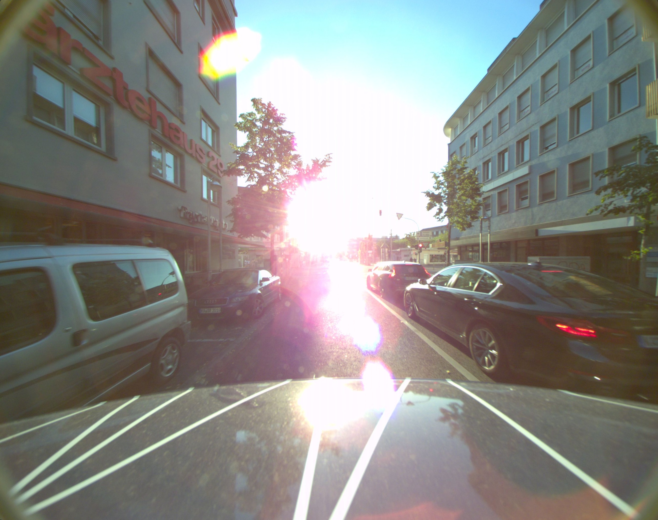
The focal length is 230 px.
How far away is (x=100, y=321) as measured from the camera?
2342 millimetres

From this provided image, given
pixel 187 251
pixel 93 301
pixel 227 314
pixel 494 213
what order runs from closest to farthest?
pixel 93 301
pixel 227 314
pixel 187 251
pixel 494 213

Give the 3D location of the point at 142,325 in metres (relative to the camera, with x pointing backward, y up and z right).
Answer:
(-2.59, -0.70, -2.10)

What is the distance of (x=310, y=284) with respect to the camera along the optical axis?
15879 millimetres

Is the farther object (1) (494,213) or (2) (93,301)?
(1) (494,213)

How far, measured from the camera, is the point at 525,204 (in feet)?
52.1

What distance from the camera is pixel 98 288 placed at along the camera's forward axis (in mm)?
2206

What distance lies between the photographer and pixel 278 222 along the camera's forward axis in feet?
44.0

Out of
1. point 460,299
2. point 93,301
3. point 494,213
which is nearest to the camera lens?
point 93,301

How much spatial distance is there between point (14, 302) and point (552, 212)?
19899mm

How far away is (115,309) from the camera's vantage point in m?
2.42

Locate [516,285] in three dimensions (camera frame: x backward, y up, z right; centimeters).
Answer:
(-302, -30, 244)

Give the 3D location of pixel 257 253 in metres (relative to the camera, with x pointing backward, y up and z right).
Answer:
(-40.54, 1.54, -12.78)

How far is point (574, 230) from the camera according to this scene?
1101 centimetres

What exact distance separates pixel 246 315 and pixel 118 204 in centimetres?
577

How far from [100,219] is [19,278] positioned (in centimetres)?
518

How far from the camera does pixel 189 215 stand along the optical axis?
10563mm

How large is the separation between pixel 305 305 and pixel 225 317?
3794mm

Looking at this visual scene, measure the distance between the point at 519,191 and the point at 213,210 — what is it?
2032 centimetres

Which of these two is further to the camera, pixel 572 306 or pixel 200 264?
pixel 200 264

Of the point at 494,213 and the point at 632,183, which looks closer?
the point at 632,183

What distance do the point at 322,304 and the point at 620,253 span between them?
56.0 ft

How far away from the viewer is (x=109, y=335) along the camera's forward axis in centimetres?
219
